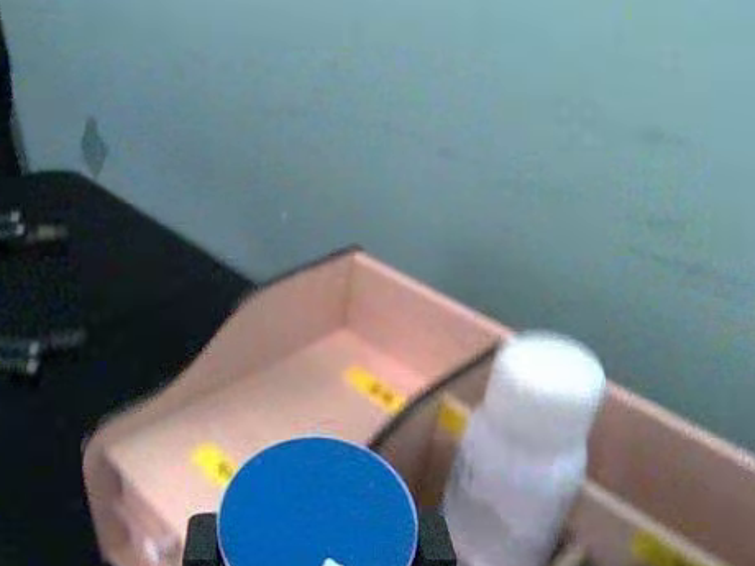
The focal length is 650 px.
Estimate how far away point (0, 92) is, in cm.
88.7
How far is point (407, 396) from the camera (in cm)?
36.3
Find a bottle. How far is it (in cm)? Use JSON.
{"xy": [517, 473], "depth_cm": 21.8}
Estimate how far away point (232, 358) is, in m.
0.355
